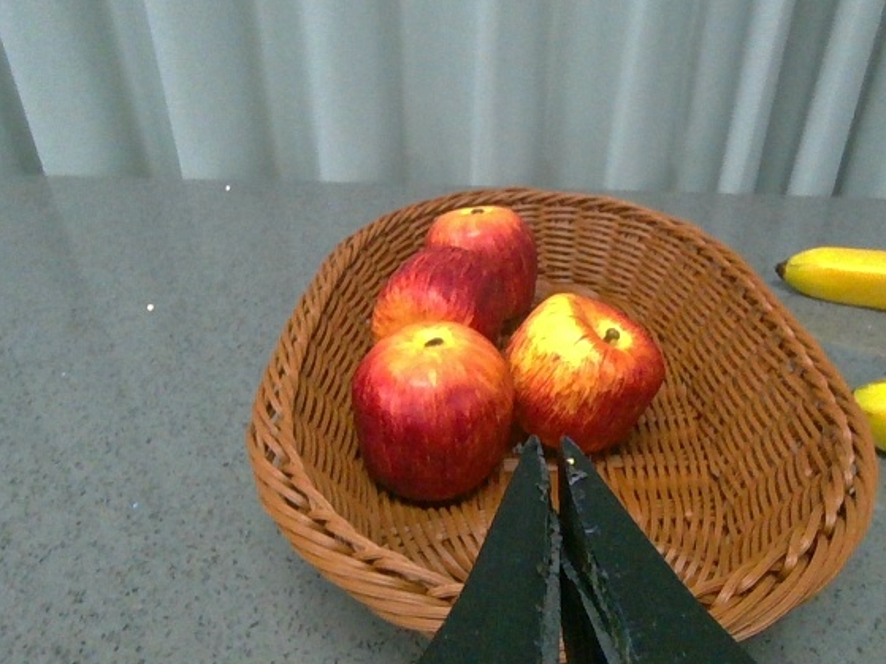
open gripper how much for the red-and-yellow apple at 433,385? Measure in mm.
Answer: ~62 millimeters
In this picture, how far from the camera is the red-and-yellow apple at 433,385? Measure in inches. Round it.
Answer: ~9 inches
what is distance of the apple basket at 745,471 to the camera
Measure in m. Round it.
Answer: ~0.27 meters
